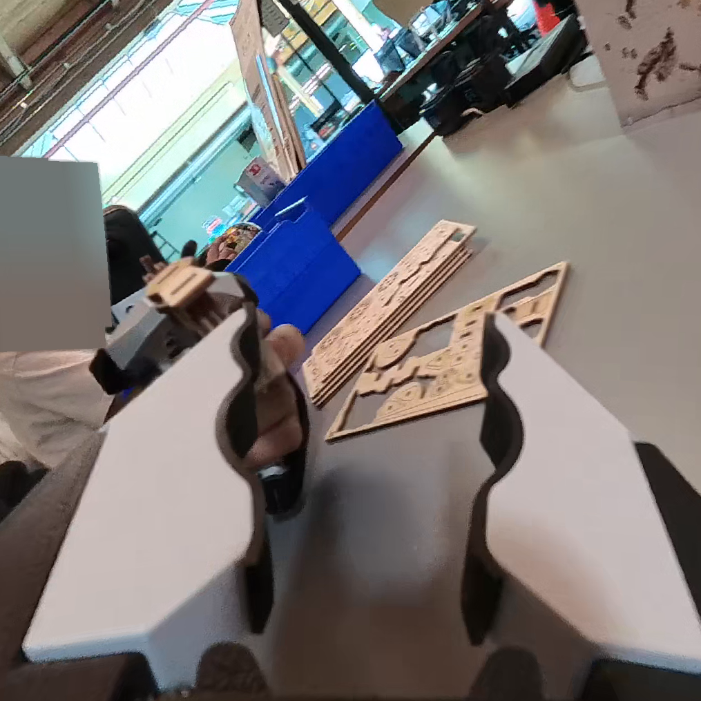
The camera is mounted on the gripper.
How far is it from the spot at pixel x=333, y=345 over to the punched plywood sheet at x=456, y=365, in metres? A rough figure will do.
Close to 0.18 m.
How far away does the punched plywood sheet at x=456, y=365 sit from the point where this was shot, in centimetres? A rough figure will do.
The camera is 31 cm from the punched plywood sheet at x=456, y=365.
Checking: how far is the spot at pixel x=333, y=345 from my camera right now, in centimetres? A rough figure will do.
47 cm from the camera.
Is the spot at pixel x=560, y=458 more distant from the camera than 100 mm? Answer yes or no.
No.
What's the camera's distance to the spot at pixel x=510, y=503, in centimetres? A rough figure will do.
About 8 cm.
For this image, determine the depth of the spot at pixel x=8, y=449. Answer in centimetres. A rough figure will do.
Looks like 131 cm.
